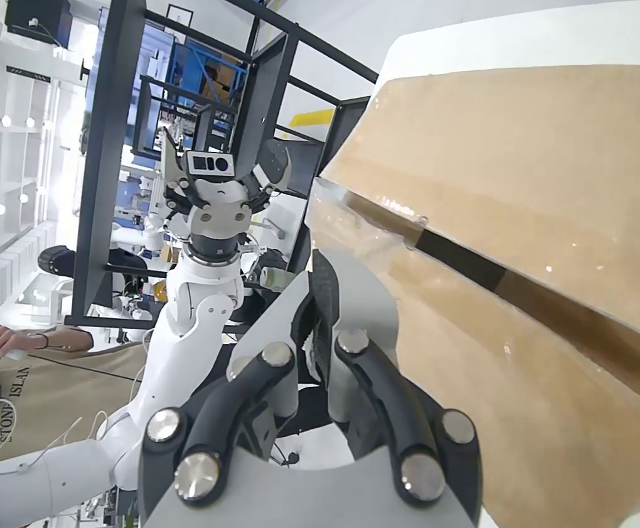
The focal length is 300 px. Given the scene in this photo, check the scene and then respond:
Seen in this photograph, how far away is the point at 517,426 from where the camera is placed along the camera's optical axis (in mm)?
159

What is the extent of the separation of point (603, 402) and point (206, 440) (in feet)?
0.556

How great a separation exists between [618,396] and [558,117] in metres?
0.144

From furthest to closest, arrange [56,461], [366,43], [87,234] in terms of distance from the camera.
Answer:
1. [366,43]
2. [87,234]
3. [56,461]

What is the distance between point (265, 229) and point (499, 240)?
92.54 inches

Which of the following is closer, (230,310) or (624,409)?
(624,409)

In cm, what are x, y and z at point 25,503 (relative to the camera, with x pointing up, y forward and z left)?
(-31.9, 37.5, 39.2)

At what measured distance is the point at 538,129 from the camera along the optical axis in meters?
0.163

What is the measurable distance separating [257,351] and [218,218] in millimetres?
281

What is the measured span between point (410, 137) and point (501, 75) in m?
0.076

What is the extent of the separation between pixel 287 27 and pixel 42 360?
1.054m

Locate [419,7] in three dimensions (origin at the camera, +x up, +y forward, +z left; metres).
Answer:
(1.232, 1.347, -0.478)

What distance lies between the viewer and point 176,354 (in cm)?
41.6

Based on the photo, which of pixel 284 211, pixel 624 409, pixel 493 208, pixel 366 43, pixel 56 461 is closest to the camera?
pixel 624 409

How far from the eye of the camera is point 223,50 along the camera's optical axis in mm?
893

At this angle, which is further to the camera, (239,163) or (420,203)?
(239,163)

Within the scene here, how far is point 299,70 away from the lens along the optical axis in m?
2.451

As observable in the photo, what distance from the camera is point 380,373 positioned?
76 millimetres

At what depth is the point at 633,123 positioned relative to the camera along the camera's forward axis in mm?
126

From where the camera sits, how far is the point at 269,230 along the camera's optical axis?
7.898 feet

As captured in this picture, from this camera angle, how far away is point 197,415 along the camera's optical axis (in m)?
0.074

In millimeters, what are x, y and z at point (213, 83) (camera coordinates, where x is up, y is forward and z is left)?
(2176, 3567, 1317)

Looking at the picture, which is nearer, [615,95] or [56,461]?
[615,95]
